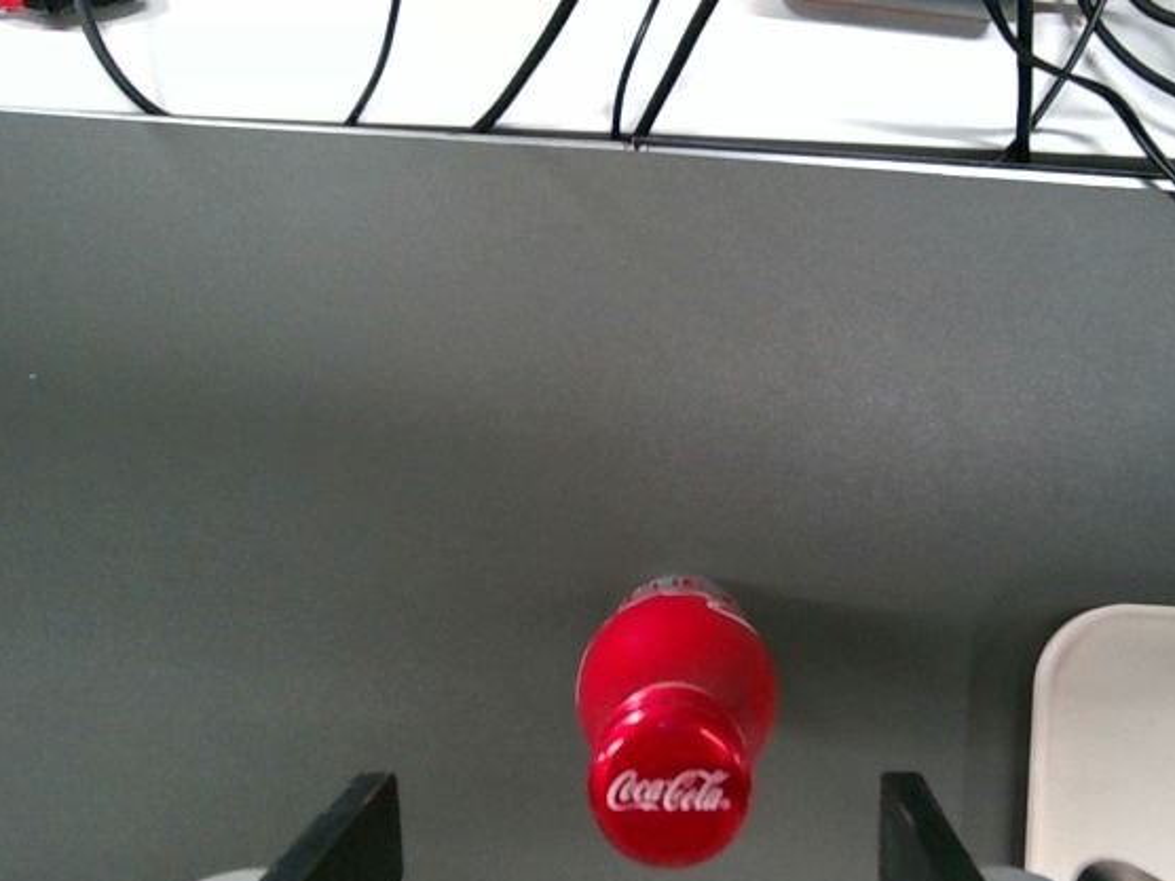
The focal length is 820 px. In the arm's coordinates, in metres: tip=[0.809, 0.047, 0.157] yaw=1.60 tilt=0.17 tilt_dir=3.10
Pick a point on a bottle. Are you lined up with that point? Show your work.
Bottle: at (677, 687)
Spot straight below the gripper: (630, 787)
Error right in the picture: about 0.010 m
Error up in the picture: about 0.020 m
Picture right, in the arm's axes = (cos(yaw), sin(yaw)) = (cos(1.60), sin(1.60)) = (-0.029, 1.000)
Picture up, in the arm's axes = (-sin(yaw), cos(yaw)) = (-1.000, -0.029)
Move = error right * picture right + error up * picture up = 0.010 * (-0.029, 1.000) + 0.020 * (-1.000, -0.029) = (-0.020, 0.009) m
Goal = tip + move = (0.809, 0.047) + (-0.020, 0.009) = (0.789, 0.056) m
Length of the move = sqrt((-0.020)^2 + 0.009^2) = 0.022 m
Lined up (within 0.02 m)? 0.022 >= 0.02, so no
